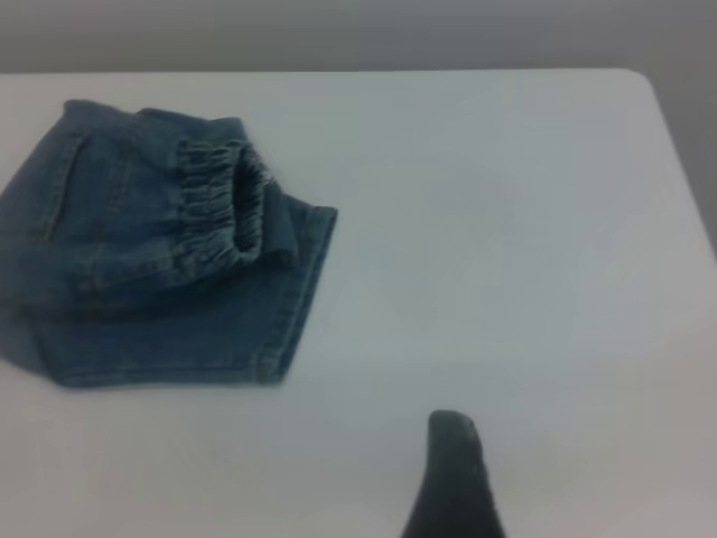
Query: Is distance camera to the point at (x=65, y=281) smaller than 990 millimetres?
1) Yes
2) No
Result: 1
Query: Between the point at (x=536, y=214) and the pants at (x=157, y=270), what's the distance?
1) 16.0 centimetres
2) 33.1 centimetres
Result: 2
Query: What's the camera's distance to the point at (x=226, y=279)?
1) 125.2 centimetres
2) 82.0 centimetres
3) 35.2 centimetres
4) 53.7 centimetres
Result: 4
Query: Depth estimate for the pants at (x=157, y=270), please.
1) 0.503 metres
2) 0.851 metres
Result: 1
